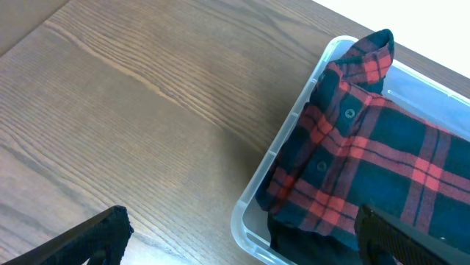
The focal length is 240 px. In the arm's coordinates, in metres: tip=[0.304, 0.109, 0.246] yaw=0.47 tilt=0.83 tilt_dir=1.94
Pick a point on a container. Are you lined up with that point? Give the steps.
Container: at (421, 96)
Where the gripper would land if it went straight down: (214, 223)
Offset right in the picture ≈ 0.249 m
Offset up in the picture ≈ 0.150 m
Picture right, in the arm's axes = (cos(yaw), sin(yaw)) = (cos(0.47), sin(0.47)) = (0.892, 0.453)
Picture up, in the arm's axes = (-sin(yaw), cos(yaw)) = (-0.453, 0.892)
Move = offset right × picture right + offset up × picture up = 0.249 × (0.892, 0.453) + 0.150 × (-0.453, 0.892) = (0.154, 0.247) m
Target = tip + move = (0.304, 0.109) + (0.154, 0.247) = (0.458, 0.356) m
Length of the move = √(0.154² + 0.247²) = 0.291 m
Lined up (within 0.02 m)? 0.291 ≥ 0.02, so no
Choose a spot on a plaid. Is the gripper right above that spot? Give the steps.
Plaid: at (364, 154)
Where the gripper would land if it went straight down: (214, 223)
Offset right in the picture ≈ 0.155 m
Offset up in the picture ≈ 0.071 m
Picture right, in the arm's axes = (cos(yaw), sin(yaw)) = (cos(0.47), sin(0.47)) = (0.892, 0.453)
Picture up, in the arm's axes = (-sin(yaw), cos(yaw)) = (-0.453, 0.892)
Move = offset right × picture right + offset up × picture up = 0.155 × (0.892, 0.453) + 0.071 × (-0.453, 0.892) = (0.106, 0.134) m
Target = tip + move = (0.304, 0.109) + (0.106, 0.134) = (0.410, 0.243) m
Length of the move = √(0.106² + 0.134²) = 0.171 m
Lined up (within 0.02 m)? 0.171 ≥ 0.02, so no
